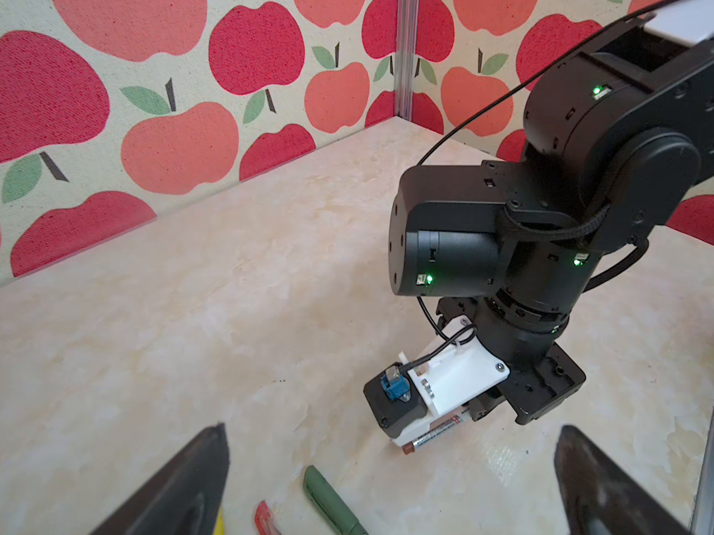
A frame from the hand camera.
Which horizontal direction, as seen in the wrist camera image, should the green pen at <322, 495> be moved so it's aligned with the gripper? right
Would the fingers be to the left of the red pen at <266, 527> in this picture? No
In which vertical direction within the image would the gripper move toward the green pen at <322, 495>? down
